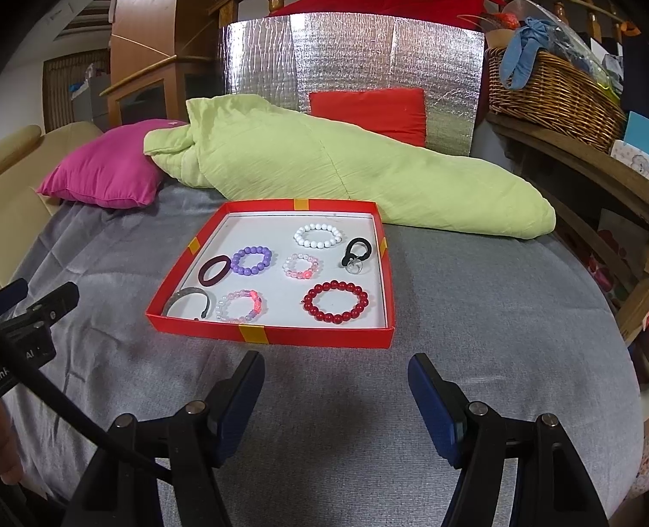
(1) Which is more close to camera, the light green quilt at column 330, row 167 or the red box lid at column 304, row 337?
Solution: That would be the red box lid.
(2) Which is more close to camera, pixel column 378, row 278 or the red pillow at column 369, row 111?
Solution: That would be pixel column 378, row 278.
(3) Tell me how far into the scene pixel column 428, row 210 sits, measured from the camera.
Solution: 40.6 cm, roughly.
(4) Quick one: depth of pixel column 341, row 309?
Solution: Its depth is about 27.2 cm.
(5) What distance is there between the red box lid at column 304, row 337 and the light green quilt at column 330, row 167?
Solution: Estimated: 29.7 cm.
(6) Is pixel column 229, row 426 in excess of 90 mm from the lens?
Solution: No
